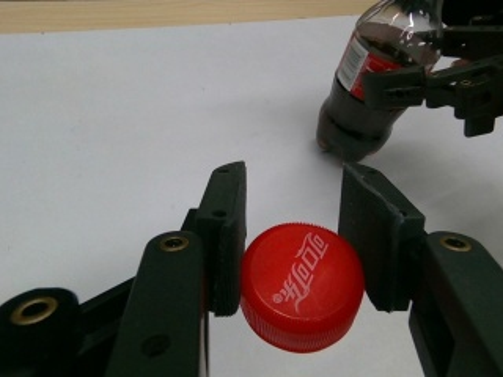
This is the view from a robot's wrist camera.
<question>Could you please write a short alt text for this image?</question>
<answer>Robot gripper with a red bottle cap, cola bottle behind</answer>
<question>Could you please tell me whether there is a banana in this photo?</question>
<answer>No, there is no banana in the photo.</answer>
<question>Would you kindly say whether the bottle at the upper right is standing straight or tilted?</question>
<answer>It is tilted.</answer>
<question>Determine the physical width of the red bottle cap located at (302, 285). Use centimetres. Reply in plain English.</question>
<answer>Edge to edge, the red bottle cap located at (302, 285) spans 3.1 cm.</answer>
